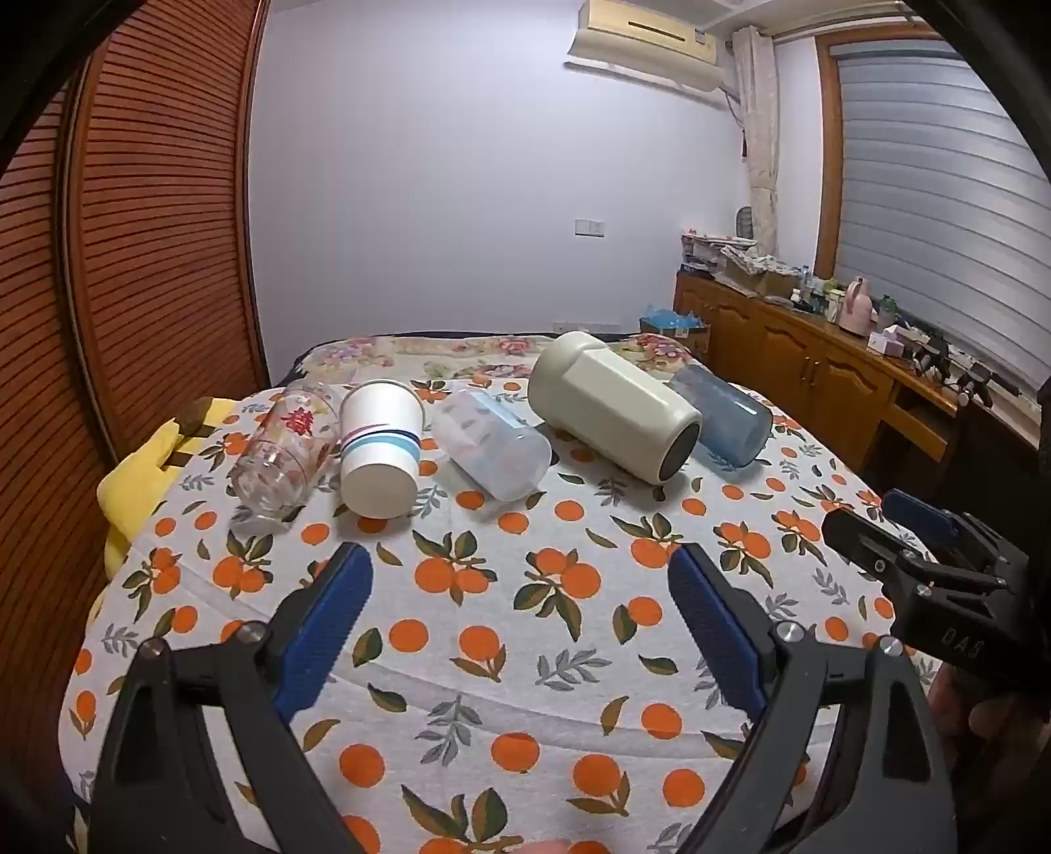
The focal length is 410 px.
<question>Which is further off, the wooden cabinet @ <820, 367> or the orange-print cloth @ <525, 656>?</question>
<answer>The wooden cabinet.</answer>
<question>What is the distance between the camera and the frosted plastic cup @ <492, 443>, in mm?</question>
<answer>266 millimetres.</answer>
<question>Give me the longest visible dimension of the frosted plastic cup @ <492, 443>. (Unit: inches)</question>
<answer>3.6 inches.</answer>
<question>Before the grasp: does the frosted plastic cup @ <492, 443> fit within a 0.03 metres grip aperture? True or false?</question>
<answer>False.</answer>
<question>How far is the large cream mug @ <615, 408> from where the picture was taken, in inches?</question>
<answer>11.6 inches.</answer>
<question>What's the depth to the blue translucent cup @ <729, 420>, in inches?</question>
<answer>12.7 inches.</answer>
